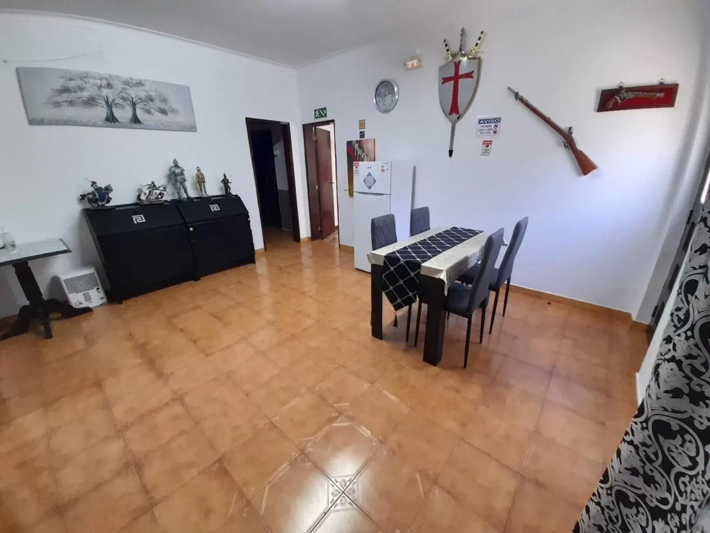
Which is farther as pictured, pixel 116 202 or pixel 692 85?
pixel 116 202

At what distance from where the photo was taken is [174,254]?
3350 mm

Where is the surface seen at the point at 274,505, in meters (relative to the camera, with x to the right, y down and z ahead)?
(-0.36, 1.07, 1.26)

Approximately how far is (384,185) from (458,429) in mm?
2615

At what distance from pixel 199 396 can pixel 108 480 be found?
1.77 ft

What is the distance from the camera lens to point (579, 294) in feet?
9.24

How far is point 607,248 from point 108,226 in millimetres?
4886

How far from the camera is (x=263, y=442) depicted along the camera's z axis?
1.53m

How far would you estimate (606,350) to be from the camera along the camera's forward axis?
2219mm

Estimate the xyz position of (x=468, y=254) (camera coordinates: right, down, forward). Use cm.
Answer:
(83, -8, 204)

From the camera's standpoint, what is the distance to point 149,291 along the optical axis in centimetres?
332

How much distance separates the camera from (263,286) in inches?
136

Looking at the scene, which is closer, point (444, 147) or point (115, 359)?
point (115, 359)

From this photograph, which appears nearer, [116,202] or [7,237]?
[7,237]

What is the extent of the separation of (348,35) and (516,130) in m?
2.21

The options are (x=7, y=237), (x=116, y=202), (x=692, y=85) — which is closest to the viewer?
(x=692, y=85)

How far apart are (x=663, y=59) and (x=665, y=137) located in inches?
21.9

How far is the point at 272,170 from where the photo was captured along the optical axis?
18.9 ft

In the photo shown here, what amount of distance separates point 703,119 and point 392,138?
2676mm

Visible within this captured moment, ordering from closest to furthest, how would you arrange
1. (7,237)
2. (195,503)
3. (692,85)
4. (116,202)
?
(195,503) < (692,85) < (7,237) < (116,202)

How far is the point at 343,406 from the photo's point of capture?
1.74 meters

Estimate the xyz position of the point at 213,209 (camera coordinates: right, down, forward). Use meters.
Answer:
(-1.86, -0.75, 3.69)

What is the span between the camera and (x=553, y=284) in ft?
9.66
